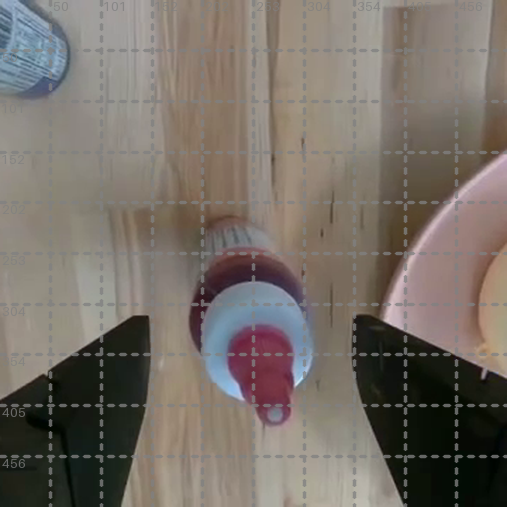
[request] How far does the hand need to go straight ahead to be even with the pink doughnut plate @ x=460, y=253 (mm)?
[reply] 80 mm
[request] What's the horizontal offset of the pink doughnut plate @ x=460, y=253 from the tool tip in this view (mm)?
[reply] 91 mm right
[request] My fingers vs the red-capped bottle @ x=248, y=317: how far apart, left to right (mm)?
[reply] 2 mm left
